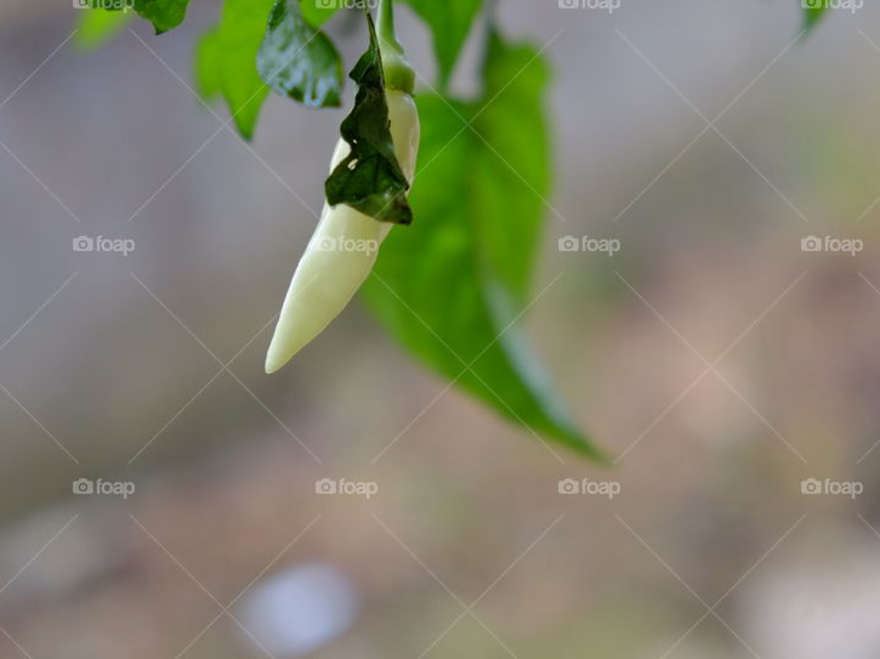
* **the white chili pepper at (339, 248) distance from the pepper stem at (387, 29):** 31 mm
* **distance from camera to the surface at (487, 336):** 322 mm
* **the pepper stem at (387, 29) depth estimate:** 216 mm
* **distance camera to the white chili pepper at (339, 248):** 204 mm
